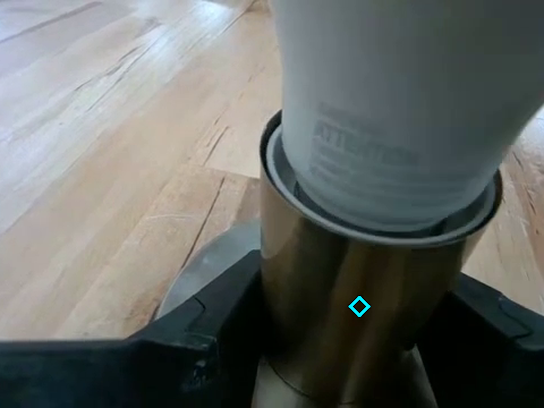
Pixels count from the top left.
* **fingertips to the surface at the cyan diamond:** 4.4 cm
